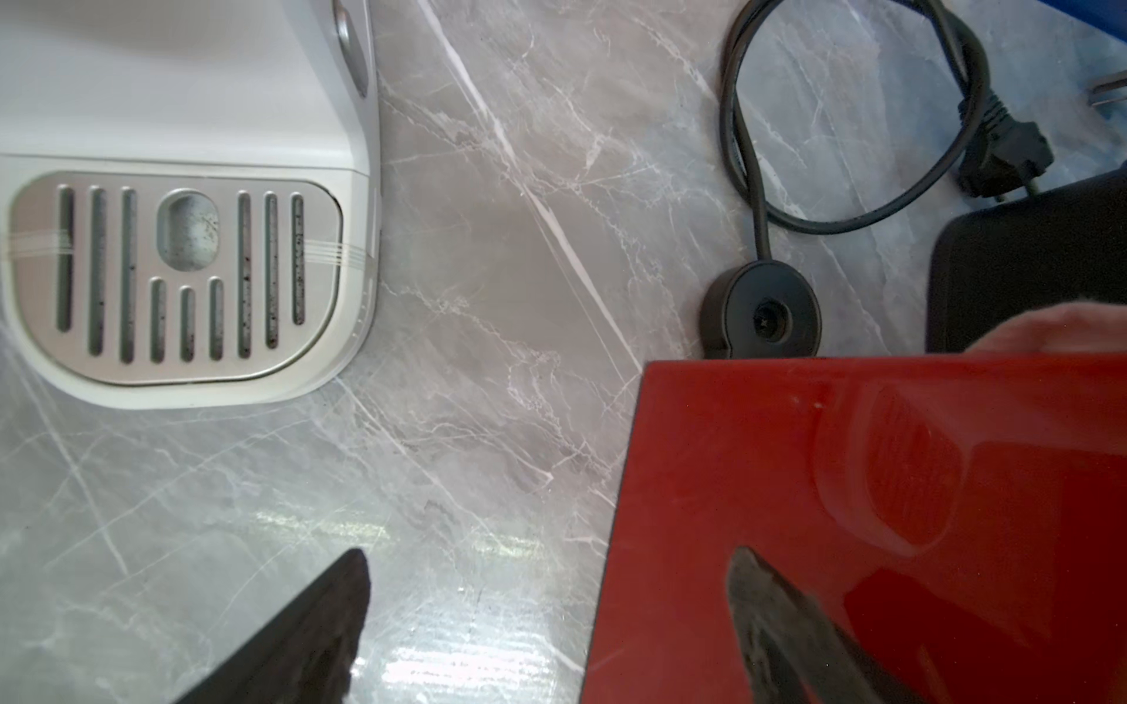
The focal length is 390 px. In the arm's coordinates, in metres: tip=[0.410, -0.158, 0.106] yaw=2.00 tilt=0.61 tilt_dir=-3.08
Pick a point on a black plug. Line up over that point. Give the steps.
Black plug: pixel (1007, 157)
Spot straight below the gripper: (503, 482)
Error right in the image ≈ 0.291 m
Error up in the image ≈ 0.166 m
Image right, in the arm's axes = (cos(yaw), sin(yaw)) = (cos(2.00), sin(2.00)) = (-0.416, 0.909)
Image up, in the arm's axes = (-sin(yaw), cos(yaw)) = (-0.909, -0.416)
Move = error right × image right + error up × image up = 0.291 × (-0.416, 0.909) + 0.166 × (-0.909, -0.416) = (-0.272, 0.195) m
Goal = tip + move = (0.410, -0.158) + (-0.272, 0.195) = (0.138, 0.037) m
Length of the move = √((-0.272)² + 0.195²) = 0.335 m
Already lined up (within 0.02 m)? 0.335 ≥ 0.02, so no
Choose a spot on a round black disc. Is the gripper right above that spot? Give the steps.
Round black disc: pixel (761, 318)
Spot straight below the gripper: (503, 482)
Error right in the image ≈ 0.129 m
Error up in the image ≈ 0.074 m
Image right, in the arm's axes = (cos(yaw), sin(yaw)) = (cos(2.00), sin(2.00)) = (-0.416, 0.909)
Image up, in the arm's axes = (-sin(yaw), cos(yaw)) = (-0.909, -0.416)
Move = error right × image right + error up × image up = 0.129 × (-0.416, 0.909) + 0.074 × (-0.909, -0.416) = (-0.121, 0.086) m
Goal = tip + move = (0.410, -0.158) + (-0.121, 0.086) = (0.289, -0.072) m
Length of the move = √((-0.121)² + 0.086²) = 0.148 m
Lined up (within 0.02 m)? 0.148 ≥ 0.02, so no
